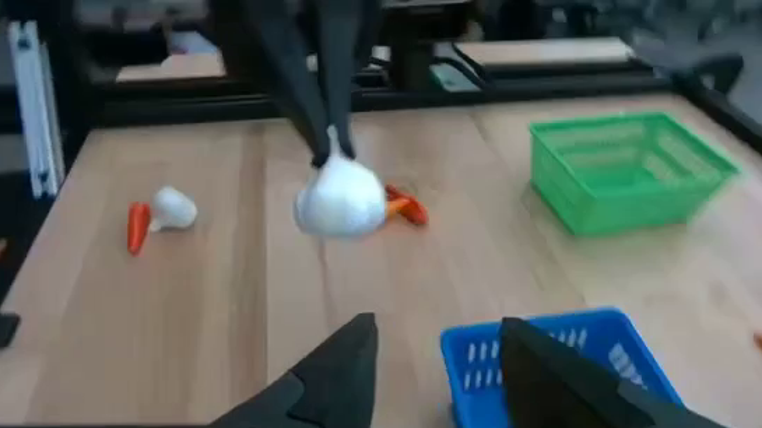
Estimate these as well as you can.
Forward distance along the tool axis, fingertips to the orange carrot located at (139, 210)?
Answer:
0.268 meters
Tell me the sideways distance I'd have to cover to line up with the blue basket located at (599, 333).
Answer:
0.110 meters to the right
In which direction and by how much should the end effector translate sideways to align with the orange carrot located at (139, 210)?
Answer:
0.226 meters to the left
How far is the blue basket located at (599, 333) from the tool's pointing line, up or down, in the wrist camera image?
Answer:
0.084 meters down
